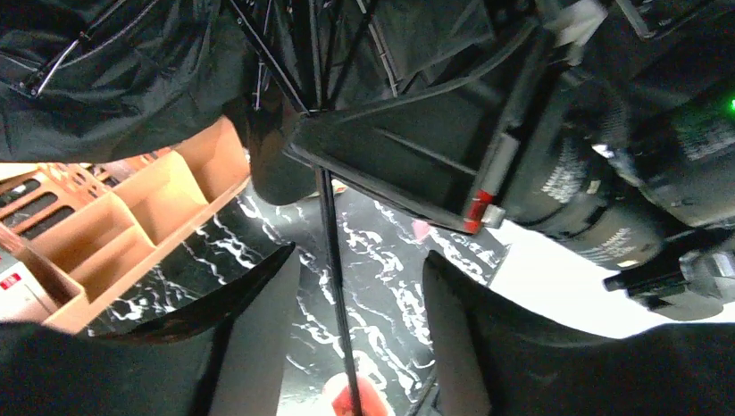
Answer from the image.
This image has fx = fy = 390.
<question>How far into the scene is pixel 216,163, counting from the camera in inches?</question>
<answer>approximately 20.8 in</answer>
<question>How far into the scene is pixel 652,201, counting from the camera in inches?</question>
<answer>approximately 7.6 in</answer>
<question>How far into the scene is pixel 603,128, counting from the camera in inches?</question>
<answer>approximately 7.6 in</answer>
<question>How far into the scene is pixel 520,351, counting from the camera in inches?</question>
<answer>approximately 2.4 in</answer>
<question>How far into the scene is pixel 211,278, counting from the camera in inches?</question>
<answer>approximately 18.3 in</answer>
<question>How far into the scene is pixel 667,202, counting from the camera in inches?</question>
<answer>approximately 7.3 in</answer>
